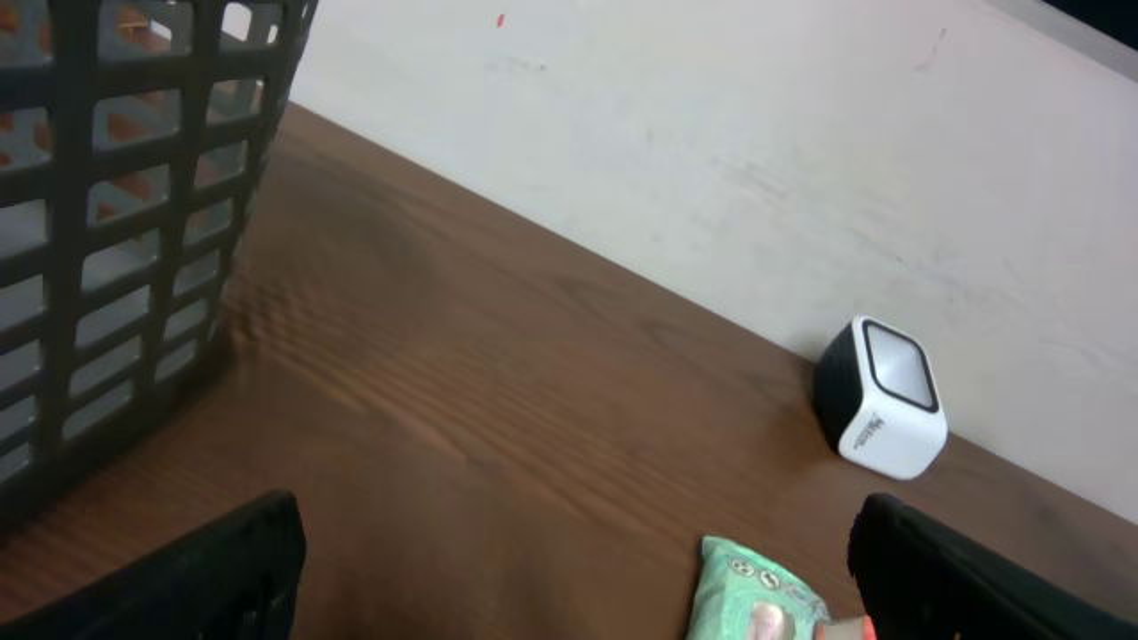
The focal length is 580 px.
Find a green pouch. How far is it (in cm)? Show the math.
Location: (756, 605)
Edge pixels: (699, 587), (825, 609)
Span in pixels = √((825 - 699)² + (609 - 587)²) = 128 px
True span ≈ 6.8 cm
Distance from the camera = focal length · true span / span in pixels = 580 · 6.8 / 128 = 30.8 cm
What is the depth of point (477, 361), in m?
0.390
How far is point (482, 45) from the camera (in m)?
0.545
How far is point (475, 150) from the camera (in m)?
0.592
